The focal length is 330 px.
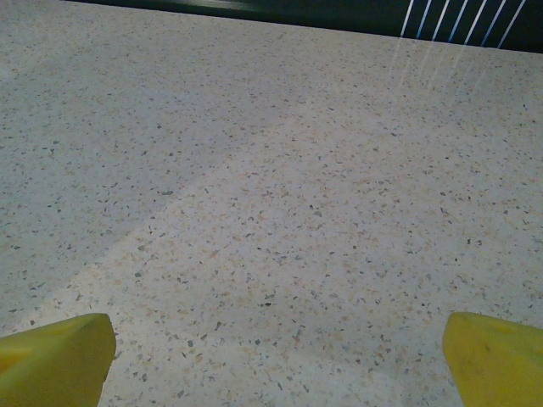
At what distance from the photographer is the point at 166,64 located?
331 mm

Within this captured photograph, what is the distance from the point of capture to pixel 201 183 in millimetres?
231

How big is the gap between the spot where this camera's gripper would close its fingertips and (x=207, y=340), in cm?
8.6

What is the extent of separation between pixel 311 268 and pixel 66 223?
155 mm

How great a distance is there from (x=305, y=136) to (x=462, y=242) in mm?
135

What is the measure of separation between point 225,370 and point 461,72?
0.35 meters

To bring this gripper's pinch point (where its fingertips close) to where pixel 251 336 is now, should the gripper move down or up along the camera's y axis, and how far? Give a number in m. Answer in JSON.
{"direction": "down", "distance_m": 0.030}

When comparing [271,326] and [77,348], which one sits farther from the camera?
[271,326]

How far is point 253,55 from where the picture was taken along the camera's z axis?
1.138 feet

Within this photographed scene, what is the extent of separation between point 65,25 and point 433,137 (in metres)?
0.42

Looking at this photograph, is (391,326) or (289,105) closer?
(391,326)

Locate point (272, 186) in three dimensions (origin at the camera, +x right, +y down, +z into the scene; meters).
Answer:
(0.000, -0.014, 0.231)

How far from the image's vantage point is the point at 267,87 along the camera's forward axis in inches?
12.17

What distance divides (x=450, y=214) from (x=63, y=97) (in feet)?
1.08

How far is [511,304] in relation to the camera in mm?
180

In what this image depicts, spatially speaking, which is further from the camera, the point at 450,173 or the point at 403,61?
the point at 403,61

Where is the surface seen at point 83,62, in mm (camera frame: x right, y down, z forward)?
(-190, -146, 331)

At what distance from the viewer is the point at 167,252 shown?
19.6 centimetres

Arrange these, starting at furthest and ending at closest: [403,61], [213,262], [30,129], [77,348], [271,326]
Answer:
[403,61] → [30,129] → [213,262] → [271,326] → [77,348]

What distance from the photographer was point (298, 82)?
12.43 inches

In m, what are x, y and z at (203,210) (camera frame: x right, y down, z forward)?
(-0.045, 0.002, 0.216)

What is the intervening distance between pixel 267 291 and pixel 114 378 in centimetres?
8.3

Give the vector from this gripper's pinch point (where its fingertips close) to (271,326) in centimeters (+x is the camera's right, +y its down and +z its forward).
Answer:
(-0.2, 2.7, 7.7)

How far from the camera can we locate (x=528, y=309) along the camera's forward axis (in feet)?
0.59

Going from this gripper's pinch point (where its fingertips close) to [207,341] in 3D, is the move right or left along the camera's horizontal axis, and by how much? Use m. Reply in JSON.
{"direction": "left", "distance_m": 0.034}

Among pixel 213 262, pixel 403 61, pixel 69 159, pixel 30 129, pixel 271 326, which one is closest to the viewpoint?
pixel 271 326

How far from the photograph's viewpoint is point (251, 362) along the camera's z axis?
0.16 metres
